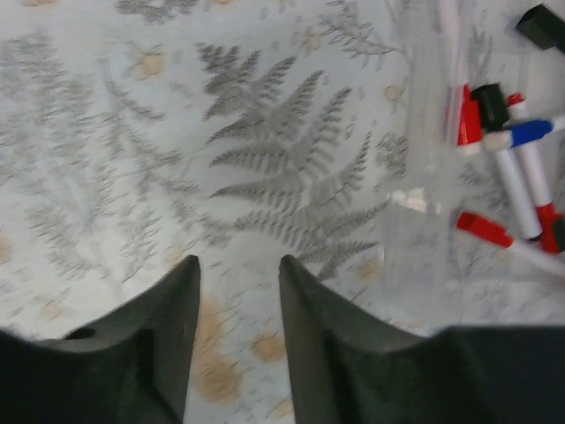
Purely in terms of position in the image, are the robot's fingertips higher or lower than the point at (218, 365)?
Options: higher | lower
higher
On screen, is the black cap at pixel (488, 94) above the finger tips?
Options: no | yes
yes
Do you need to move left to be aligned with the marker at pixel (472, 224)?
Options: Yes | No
No
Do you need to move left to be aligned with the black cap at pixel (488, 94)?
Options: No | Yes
No
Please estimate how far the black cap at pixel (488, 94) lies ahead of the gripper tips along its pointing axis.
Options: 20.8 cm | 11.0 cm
11.0 cm
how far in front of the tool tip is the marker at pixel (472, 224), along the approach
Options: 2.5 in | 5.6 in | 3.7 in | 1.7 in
2.5 in
